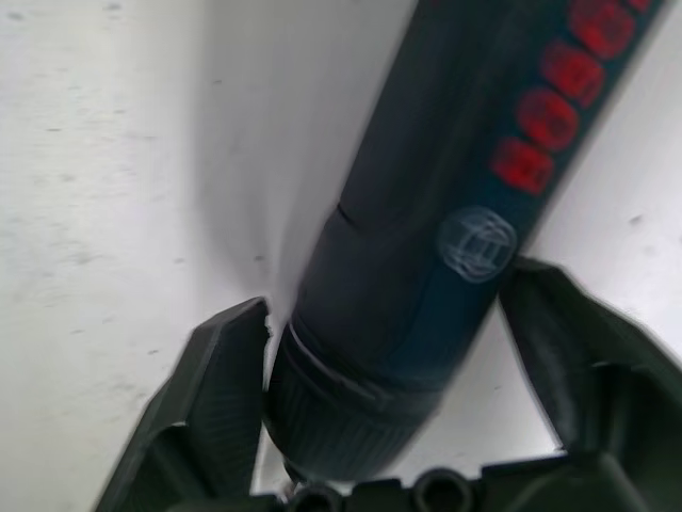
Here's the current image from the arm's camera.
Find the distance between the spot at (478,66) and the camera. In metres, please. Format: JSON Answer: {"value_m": 0.065}
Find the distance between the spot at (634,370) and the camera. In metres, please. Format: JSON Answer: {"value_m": 0.063}
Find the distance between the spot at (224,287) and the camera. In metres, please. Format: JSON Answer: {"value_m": 0.108}
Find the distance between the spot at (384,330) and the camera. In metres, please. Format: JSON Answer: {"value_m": 0.076}
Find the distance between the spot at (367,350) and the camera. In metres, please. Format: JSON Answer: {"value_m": 0.078}
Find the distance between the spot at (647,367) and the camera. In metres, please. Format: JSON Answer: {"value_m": 0.062}
